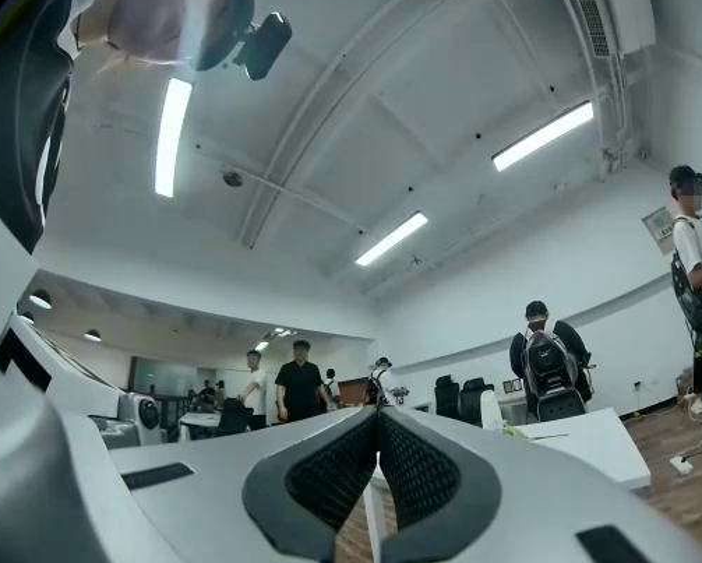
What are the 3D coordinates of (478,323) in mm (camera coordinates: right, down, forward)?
(1894, 611, 2758)

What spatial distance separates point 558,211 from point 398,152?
2363 mm

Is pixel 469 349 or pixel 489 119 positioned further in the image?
pixel 469 349

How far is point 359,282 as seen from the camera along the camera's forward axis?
4487 millimetres

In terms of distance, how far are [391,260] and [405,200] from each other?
1309mm

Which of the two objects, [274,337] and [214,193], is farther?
[274,337]

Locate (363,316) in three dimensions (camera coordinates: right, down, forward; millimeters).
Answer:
(248, 707, 4210)

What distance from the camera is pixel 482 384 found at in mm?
2251

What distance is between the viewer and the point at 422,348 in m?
3.427

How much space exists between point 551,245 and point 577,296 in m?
0.781

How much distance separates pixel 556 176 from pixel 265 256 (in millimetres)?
4578

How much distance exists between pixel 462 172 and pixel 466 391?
2.934 meters

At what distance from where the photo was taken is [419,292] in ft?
12.425

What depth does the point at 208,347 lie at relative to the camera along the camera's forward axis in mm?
5455

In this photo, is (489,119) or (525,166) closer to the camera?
(489,119)

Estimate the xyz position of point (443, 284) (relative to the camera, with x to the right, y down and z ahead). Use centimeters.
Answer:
(158.8, 3.3, 341.9)

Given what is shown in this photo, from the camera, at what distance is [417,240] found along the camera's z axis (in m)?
3.337

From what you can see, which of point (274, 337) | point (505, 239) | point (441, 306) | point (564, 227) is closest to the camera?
point (564, 227)

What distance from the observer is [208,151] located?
6.940ft

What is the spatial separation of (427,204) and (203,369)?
6.816m

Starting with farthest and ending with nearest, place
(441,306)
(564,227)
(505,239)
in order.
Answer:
(441,306)
(505,239)
(564,227)

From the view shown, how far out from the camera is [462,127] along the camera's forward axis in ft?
6.093

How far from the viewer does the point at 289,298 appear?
347.0 centimetres
